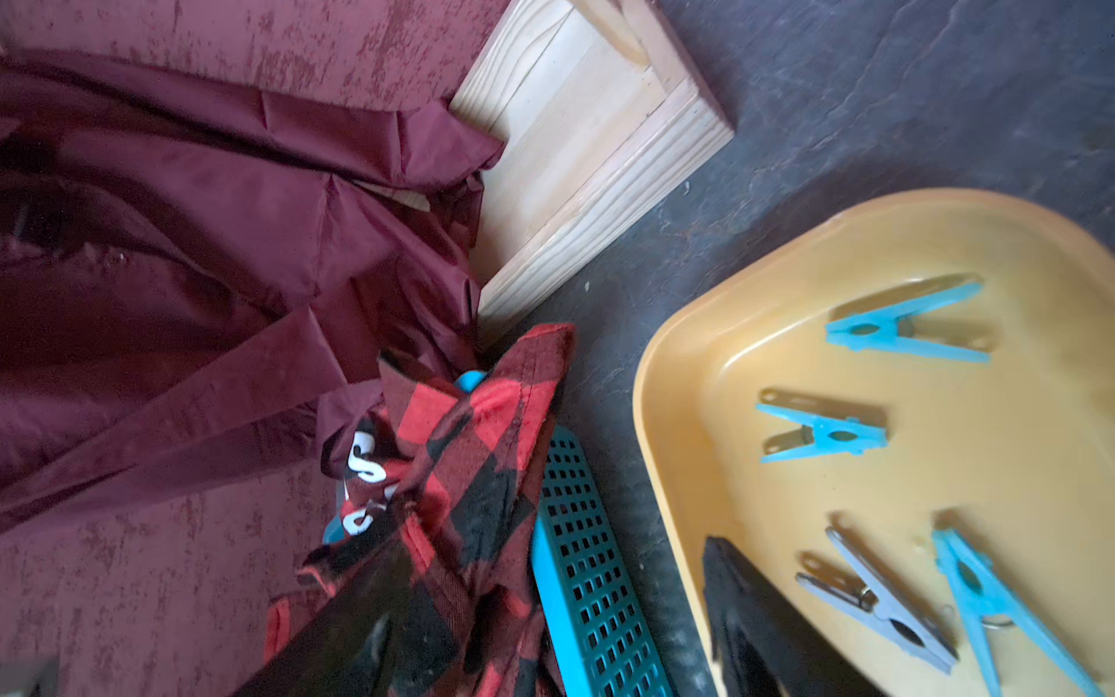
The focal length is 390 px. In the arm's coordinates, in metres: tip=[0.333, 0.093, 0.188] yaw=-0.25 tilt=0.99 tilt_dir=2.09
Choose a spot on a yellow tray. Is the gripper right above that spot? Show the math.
Yellow tray: pixel (993, 463)
Spot straight below the gripper: (785, 487)
Error right in the image ≈ 0.077 m
Error up in the image ≈ 0.017 m
Image right, in the arm's axes = (cos(yaw), sin(yaw)) = (cos(-0.25), sin(-0.25)) = (0.969, -0.247)
Image up, in the arm's axes = (-sin(yaw), cos(yaw)) = (0.247, 0.969)
Move = error right · image right + error up · image up = 0.077 · (0.969, -0.247) + 0.017 · (0.247, 0.969) = (0.079, -0.003) m
Target = tip + move = (0.333, 0.093) + (0.079, -0.003) = (0.412, 0.090) m
Length of the move = √(0.079² + (-0.003)²) = 0.079 m
Lined up (within 0.02 m)? 0.079 ≥ 0.02, so no
